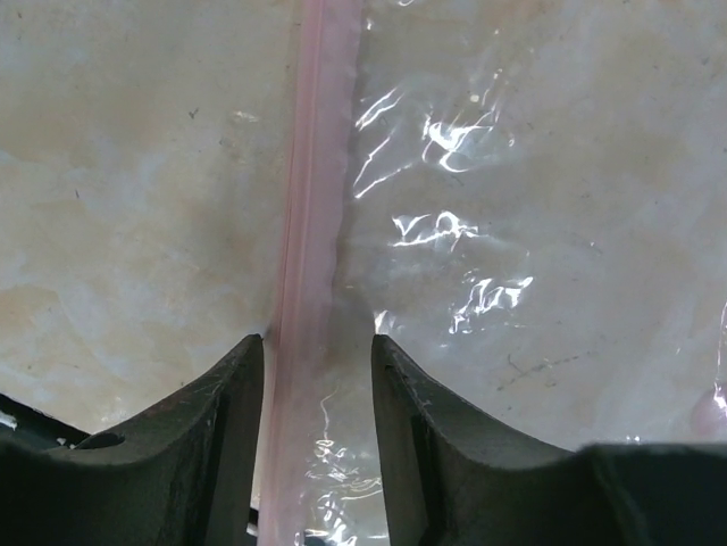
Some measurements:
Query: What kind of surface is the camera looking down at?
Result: It is a beige surface with a mottled, marble-like pattern.
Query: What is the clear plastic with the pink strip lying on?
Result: The beige marbled surface
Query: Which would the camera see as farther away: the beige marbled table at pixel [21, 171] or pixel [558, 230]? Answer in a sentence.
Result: Pixel [558, 230] is farther.
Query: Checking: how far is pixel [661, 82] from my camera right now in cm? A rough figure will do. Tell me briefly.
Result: Approximately 15 cm.
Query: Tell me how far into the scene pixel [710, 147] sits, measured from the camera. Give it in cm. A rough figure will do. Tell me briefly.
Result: 15 cm from the camera.
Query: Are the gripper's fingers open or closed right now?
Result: Open, with a gap between them
